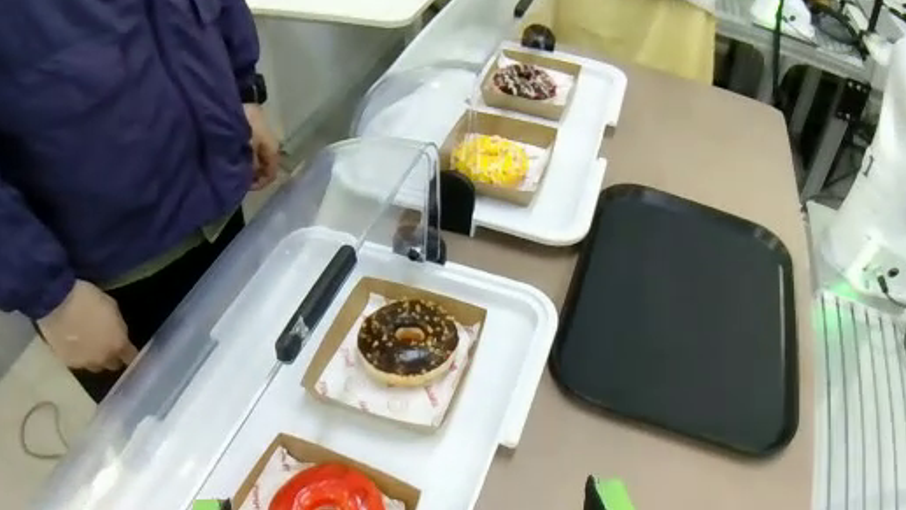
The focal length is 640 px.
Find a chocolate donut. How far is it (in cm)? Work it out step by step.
Pixel: (409, 339)
Edge pixels: (358, 342), (458, 342)
Apparent size = 458 - 358 = 100 px
True size: about 9.1 cm
Depth = focal length * true size / apparent size = 640 * 9.1 / 100 = 58.2 cm
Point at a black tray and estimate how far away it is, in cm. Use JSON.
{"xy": [679, 321], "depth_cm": 61.4}
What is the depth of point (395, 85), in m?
0.689
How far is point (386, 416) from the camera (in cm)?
54.8
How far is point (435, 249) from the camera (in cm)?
62.3
